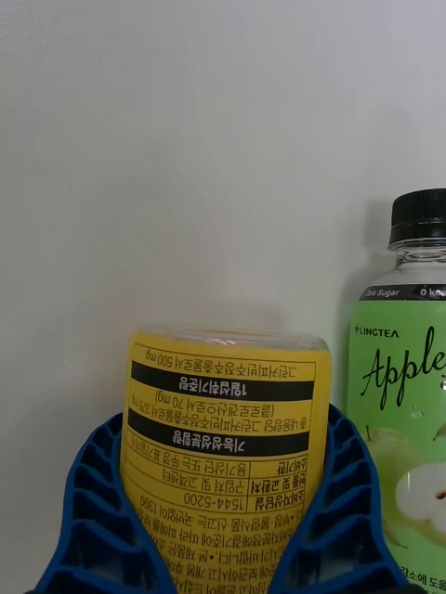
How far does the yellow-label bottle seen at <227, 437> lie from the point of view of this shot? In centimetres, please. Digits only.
8.5
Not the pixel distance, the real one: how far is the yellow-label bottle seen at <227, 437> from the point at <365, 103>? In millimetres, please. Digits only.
185
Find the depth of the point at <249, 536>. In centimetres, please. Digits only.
8.5
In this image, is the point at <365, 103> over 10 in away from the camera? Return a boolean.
false
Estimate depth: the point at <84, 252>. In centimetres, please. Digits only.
13.3
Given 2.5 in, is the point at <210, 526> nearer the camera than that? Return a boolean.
false
